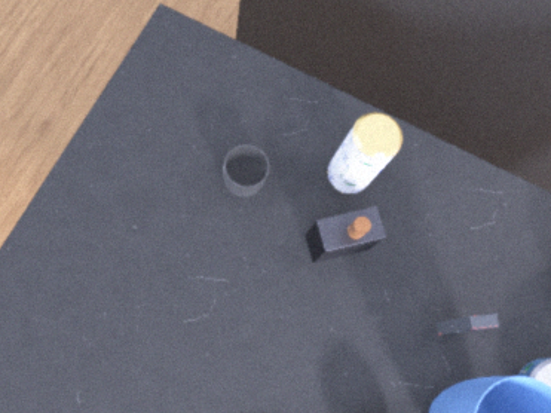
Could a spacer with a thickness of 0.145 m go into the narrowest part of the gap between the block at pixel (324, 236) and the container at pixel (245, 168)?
No
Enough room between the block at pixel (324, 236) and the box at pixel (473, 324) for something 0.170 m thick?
No
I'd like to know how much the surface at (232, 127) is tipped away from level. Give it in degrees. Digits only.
0
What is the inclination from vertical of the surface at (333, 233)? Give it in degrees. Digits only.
90
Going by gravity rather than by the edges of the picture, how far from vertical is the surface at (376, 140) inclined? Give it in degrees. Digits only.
90
